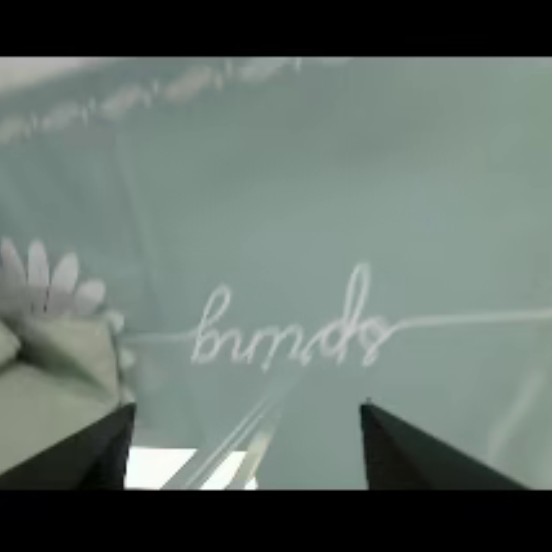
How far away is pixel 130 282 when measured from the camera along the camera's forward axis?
0.969 ft

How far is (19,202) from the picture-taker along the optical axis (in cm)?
30.6

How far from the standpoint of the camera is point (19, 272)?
320 millimetres

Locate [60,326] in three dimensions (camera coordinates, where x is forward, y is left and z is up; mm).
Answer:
(314, 117, -27)

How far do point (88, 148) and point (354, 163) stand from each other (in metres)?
0.129

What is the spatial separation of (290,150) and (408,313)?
83 mm

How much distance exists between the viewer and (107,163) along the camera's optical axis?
0.922 feet

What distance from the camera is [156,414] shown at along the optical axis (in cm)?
31.8

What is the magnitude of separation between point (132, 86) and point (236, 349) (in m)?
0.130

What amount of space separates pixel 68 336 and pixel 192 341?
0.072 m

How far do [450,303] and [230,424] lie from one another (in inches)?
5.16

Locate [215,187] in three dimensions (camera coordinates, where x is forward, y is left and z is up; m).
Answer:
(0.264, 0.027, 0.040)

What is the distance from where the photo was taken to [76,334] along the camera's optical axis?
312 millimetres

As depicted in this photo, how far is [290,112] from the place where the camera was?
244 millimetres

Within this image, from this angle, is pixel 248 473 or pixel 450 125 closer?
pixel 450 125

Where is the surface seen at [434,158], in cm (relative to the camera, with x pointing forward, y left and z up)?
(23.0, -6.0, 4.4)

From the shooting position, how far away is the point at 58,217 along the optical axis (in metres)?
0.300

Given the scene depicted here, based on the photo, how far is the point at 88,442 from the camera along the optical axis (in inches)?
6.05

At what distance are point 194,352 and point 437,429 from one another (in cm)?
12.1
